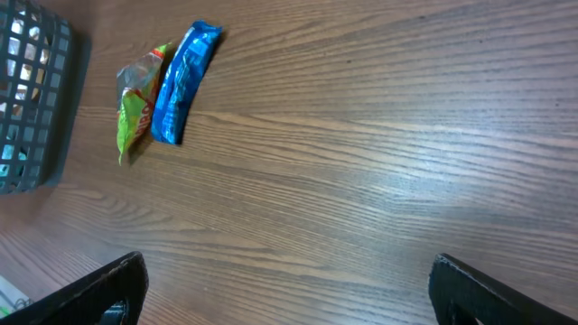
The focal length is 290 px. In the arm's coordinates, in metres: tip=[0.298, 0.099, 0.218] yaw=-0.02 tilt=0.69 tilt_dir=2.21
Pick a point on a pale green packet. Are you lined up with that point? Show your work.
Pale green packet: at (137, 76)
Where the gripper would land if lowered vertically: (389, 215)
Offset right in the image ≈ -0.356 m
Offset up in the image ≈ 0.197 m
Image right, in the arm's axes = (cos(yaw), sin(yaw)) = (cos(-0.02), sin(-0.02)) = (1.000, -0.020)
Image up, in the arm's axes = (-sin(yaw), cos(yaw)) = (0.020, 1.000)
Move = offset right × image right + offset up × image up = -0.356 × (1.000, -0.020) + 0.197 × (0.020, 1.000) = (-0.352, 0.204) m
Goal = tip + move = (0.298, 0.099) + (-0.352, 0.204) = (-0.054, 0.303) m
Length of the move = √((-0.352)² + 0.204²) = 0.407 m
Lined up (within 0.02 m)? 0.407 ≥ 0.02, so no
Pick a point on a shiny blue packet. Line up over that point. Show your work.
Shiny blue packet: at (187, 67)
Where the gripper would land if lowered vertically: (389, 215)
Offset right in the image ≈ -0.267 m
Offset up in the image ≈ 0.200 m
Image right, in the arm's axes = (cos(yaw), sin(yaw)) = (cos(-0.02), sin(-0.02)) = (1.000, -0.020)
Image up, in the arm's axes = (-sin(yaw), cos(yaw)) = (0.020, 1.000)
Move = offset right × image right + offset up × image up = -0.267 × (1.000, -0.020) + 0.200 × (0.020, 1.000) = (-0.263, 0.205) m
Goal = tip + move = (0.298, 0.099) + (-0.263, 0.205) = (0.035, 0.304) m
Length of the move = √((-0.263)² + 0.205²) = 0.333 m
Lined up before the move (within 0.02 m)? 0.333 ≥ 0.02, so no
